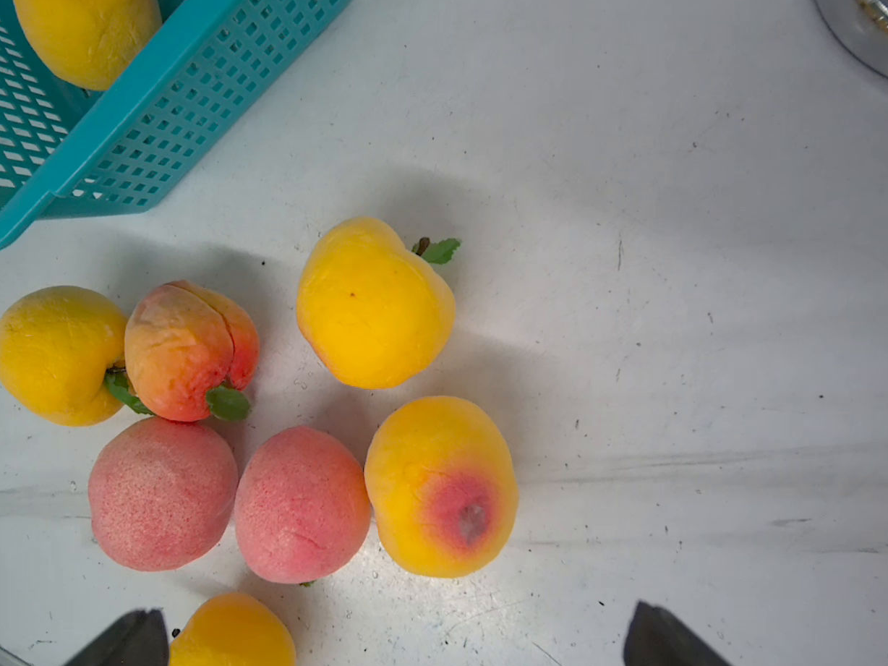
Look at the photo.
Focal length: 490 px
Would moving the gripper right in the camera's view bring it closer to the pink-orange peach at x=161, y=487?
no
If the camera panned left, would the pink-orange peach at x=161, y=487's distance from the centre of the view grow?
no
If the wrist turned the camera toward the teal basket at x=16, y=147, would it be turning left or right?
left
